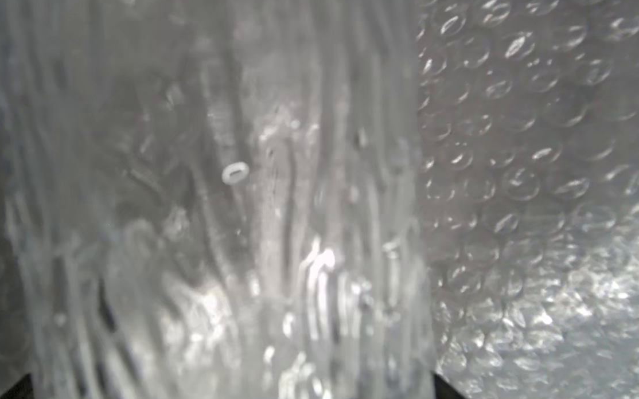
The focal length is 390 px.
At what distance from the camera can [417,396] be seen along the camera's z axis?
4.57 inches

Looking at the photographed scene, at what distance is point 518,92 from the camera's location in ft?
0.343

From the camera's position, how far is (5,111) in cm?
7.5

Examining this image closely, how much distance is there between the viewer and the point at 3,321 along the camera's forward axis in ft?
0.273

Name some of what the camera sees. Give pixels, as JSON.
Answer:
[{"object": "vase", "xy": [217, 212]}]

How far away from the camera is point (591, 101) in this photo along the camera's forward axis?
10.9 cm

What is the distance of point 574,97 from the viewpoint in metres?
0.108

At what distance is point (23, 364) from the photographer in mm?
88
